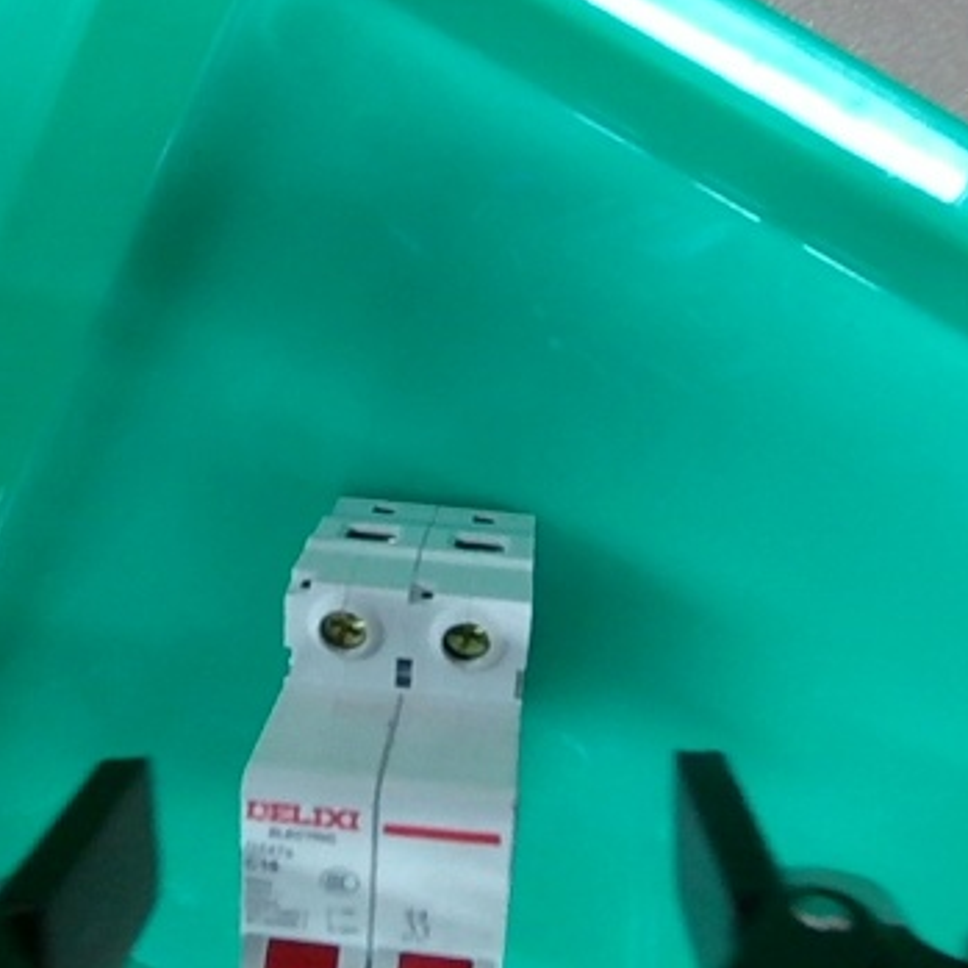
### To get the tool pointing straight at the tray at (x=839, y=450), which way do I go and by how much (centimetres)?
right 7.3 centimetres; up 4.8 centimetres

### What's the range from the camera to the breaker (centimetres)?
approx. 13.8 centimetres

